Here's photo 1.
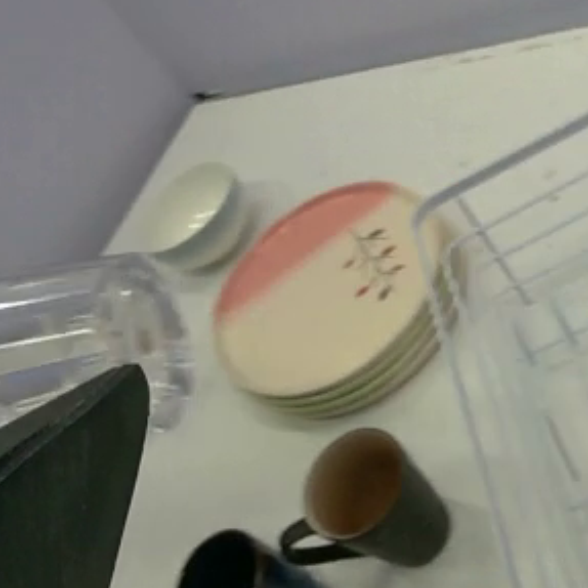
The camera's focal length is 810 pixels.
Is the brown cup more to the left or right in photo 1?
right
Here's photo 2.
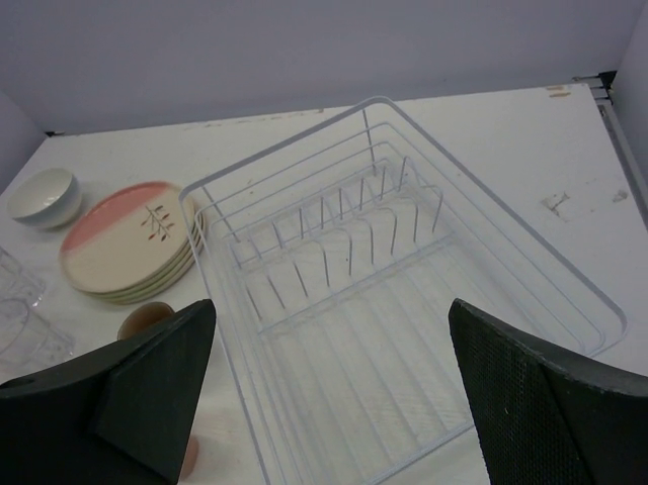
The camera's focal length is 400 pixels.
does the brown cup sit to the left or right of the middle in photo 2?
left
